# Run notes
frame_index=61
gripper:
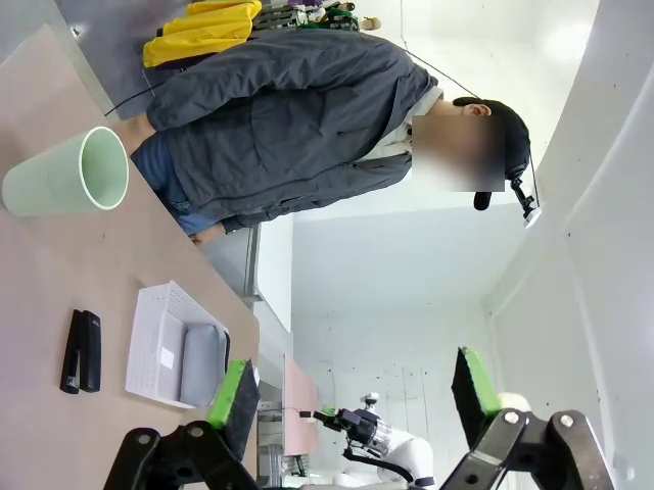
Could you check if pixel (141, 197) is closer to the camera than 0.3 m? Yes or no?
No
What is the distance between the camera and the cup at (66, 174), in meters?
0.29 m
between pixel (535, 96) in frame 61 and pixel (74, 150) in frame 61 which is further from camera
Pixel (535, 96) in frame 61
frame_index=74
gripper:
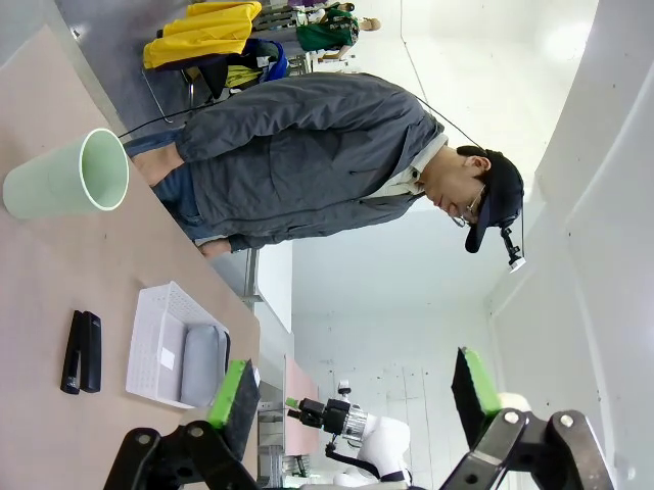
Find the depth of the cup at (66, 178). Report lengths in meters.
0.30 m
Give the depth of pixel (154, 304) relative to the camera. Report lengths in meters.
0.60 m
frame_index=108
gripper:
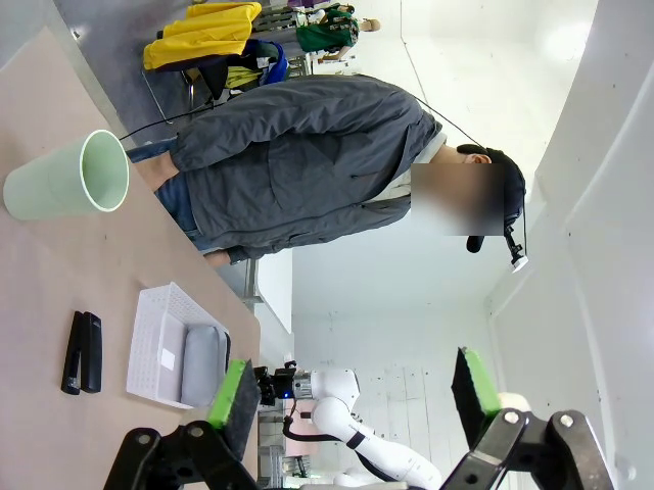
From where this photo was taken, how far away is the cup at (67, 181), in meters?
0.30 m
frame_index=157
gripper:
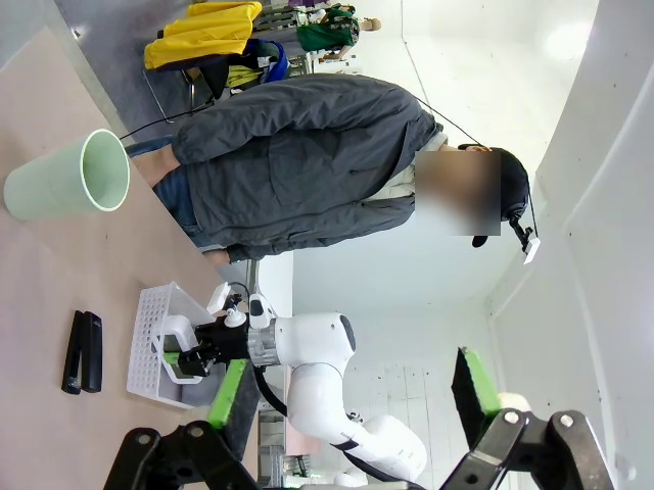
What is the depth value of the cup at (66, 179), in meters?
0.30 m
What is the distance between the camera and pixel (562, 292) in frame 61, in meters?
2.09 m
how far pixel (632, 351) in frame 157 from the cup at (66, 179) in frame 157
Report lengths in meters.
2.18 m
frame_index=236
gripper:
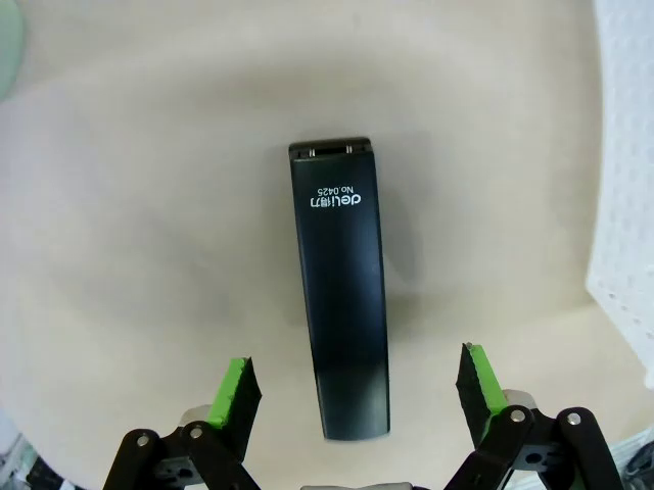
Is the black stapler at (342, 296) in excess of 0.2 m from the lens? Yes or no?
No
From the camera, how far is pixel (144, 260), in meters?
0.17 m
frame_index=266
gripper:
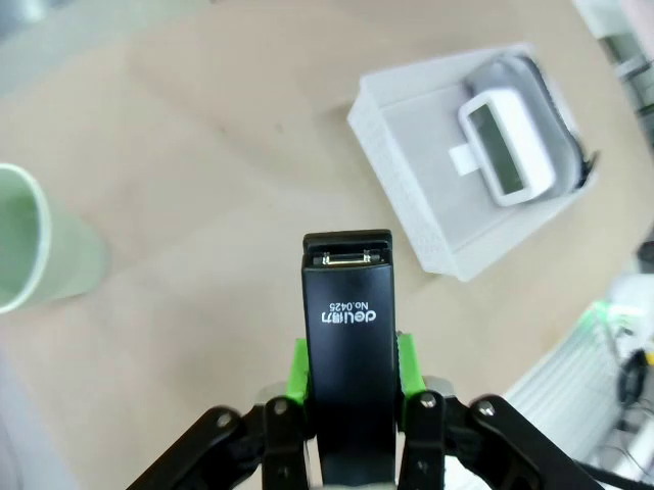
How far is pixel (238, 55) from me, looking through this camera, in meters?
0.37 m
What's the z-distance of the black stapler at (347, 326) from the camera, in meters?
0.11 m
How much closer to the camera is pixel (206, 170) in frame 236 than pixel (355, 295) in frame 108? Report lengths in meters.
3.23 m
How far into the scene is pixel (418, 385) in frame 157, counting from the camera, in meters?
3.29 m
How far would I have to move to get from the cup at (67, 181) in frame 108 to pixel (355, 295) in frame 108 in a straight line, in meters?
3.16 m
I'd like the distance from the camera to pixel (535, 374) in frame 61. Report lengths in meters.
2.41 m
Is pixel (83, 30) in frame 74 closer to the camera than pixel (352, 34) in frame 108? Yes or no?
Yes
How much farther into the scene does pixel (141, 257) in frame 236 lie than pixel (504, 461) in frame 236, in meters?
0.09 m
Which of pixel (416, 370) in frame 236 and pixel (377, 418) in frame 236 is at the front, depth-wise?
Pixel (377, 418) in frame 236
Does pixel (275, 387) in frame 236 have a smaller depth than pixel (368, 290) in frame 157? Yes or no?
Yes
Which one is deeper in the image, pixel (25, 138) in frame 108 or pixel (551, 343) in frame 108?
Pixel (551, 343) in frame 108
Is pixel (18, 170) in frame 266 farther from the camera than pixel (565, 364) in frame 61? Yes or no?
No
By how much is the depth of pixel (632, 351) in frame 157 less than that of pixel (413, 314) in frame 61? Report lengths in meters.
2.16 m
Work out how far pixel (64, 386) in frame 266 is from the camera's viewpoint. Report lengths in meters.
0.29 m
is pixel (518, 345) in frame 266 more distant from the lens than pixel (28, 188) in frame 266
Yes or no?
Yes
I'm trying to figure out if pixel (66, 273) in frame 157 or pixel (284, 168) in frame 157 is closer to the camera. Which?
Pixel (66, 273) in frame 157
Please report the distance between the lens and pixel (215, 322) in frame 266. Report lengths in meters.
0.34 m
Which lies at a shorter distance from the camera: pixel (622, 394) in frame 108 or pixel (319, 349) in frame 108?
Pixel (622, 394) in frame 108
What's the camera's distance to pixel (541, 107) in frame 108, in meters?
3.20 m
